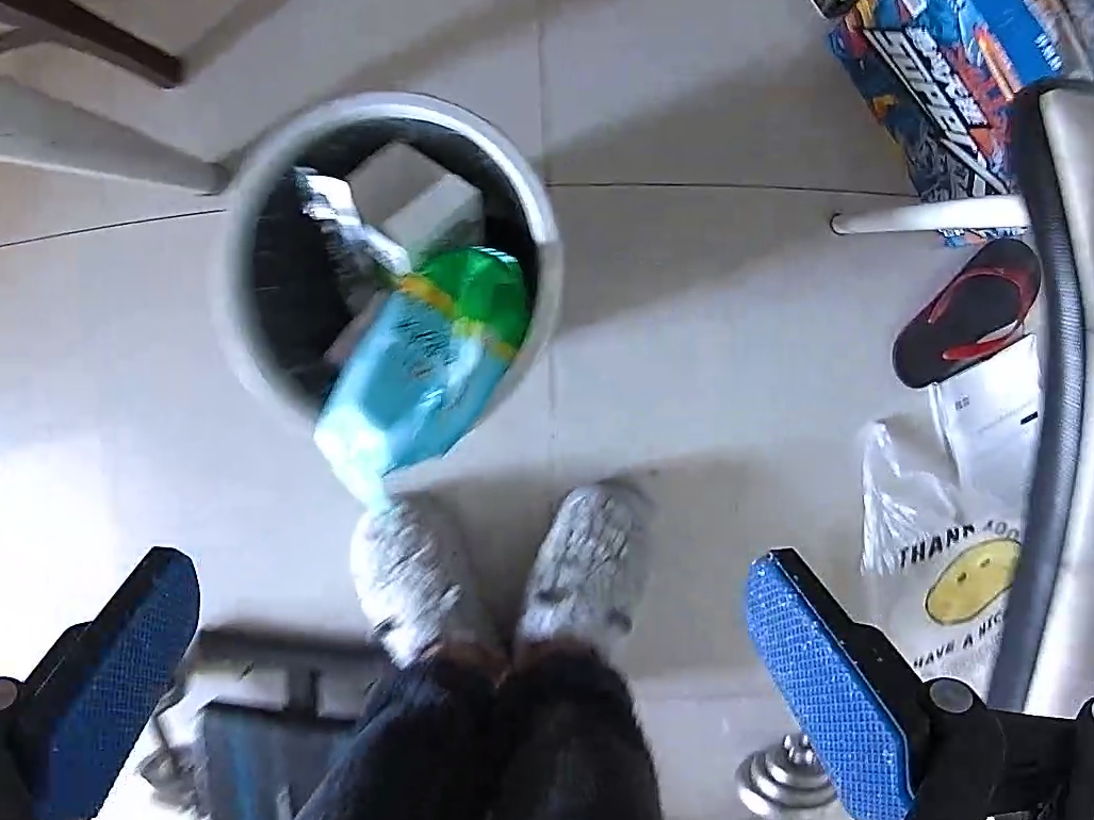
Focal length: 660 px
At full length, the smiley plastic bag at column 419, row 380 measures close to 18.7 cm.
